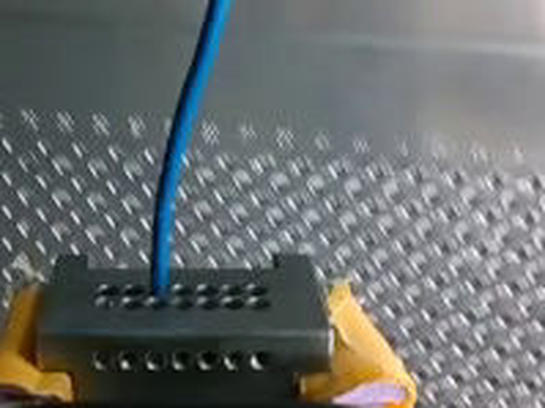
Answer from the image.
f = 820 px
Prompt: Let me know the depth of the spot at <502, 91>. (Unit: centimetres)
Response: 43.6

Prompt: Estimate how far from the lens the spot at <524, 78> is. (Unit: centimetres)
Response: 43.4

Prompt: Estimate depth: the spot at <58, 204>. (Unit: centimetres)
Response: 45.3

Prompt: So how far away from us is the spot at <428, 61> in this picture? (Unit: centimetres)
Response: 43.1

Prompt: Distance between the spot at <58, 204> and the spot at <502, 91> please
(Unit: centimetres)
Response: 24.2

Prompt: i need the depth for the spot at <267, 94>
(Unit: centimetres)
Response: 43.5

